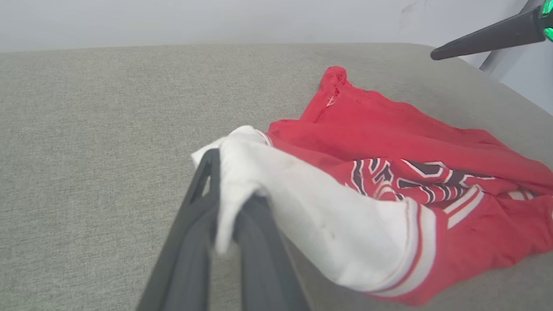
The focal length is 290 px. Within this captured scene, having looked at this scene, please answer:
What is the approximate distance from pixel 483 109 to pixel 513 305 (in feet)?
0.980

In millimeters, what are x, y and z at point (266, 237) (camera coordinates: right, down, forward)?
(-2, 18, 66)

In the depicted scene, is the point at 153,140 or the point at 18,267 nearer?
the point at 18,267

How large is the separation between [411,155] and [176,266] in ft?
0.902

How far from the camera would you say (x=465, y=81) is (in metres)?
0.526

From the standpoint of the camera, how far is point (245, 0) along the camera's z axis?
0.607 meters

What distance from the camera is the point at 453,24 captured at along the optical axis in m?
0.918

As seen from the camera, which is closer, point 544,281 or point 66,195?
point 66,195

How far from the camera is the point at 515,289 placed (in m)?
0.277

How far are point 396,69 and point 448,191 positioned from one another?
0.286 metres

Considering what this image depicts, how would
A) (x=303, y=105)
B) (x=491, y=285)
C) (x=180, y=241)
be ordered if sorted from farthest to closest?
(x=303, y=105)
(x=491, y=285)
(x=180, y=241)

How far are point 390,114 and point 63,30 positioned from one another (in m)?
0.596

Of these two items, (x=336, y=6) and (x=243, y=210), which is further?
(x=336, y=6)

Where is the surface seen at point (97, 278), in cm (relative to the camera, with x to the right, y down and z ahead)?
(-11.8, 8.2, 18.4)

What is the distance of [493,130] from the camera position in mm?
424

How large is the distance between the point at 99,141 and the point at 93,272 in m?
0.124

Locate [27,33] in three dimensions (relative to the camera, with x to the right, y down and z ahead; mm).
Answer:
(-474, -232, 477)

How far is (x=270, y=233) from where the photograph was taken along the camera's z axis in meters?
0.068

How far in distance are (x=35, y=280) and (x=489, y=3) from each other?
1220 millimetres

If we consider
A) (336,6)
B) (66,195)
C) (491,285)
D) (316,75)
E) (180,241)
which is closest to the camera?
(180,241)

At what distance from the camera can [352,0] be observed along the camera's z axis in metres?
0.717

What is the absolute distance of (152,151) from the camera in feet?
0.861

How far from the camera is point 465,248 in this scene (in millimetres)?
257
